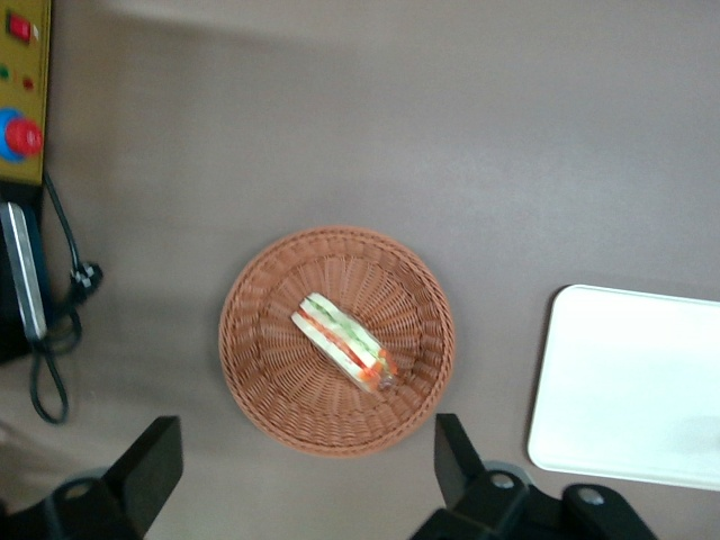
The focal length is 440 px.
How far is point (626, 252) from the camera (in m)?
0.590
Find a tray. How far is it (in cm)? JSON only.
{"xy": [631, 393], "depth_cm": 60.4}
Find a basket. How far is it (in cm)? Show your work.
Location: (276, 377)
Endpoints: (218, 341), (453, 341)
Apparent size = 453 - 218 = 235 px
Real size ≈ 29.3 cm
Depth = focal length × real size / apparent size = 440 × 29.3 / 235 = 54.9 cm
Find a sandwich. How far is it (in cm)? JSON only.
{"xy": [342, 342], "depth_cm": 50.2}
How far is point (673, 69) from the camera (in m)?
0.569
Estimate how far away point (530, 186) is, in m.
0.581
